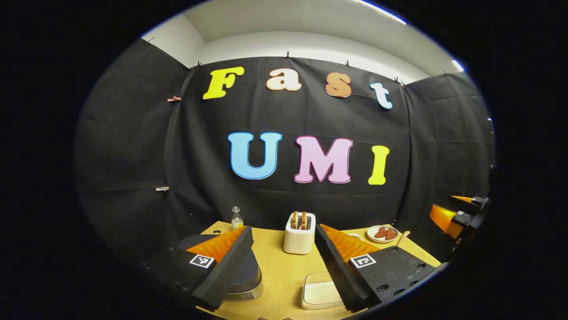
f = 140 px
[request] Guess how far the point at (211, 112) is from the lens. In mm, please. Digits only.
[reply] 808
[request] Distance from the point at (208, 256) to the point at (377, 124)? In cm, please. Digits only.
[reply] 105.2
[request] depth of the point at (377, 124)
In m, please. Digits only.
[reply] 0.774
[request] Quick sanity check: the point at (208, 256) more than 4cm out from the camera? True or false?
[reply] true
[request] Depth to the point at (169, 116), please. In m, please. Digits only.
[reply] 0.732
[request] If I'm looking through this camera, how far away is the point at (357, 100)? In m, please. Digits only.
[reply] 0.784
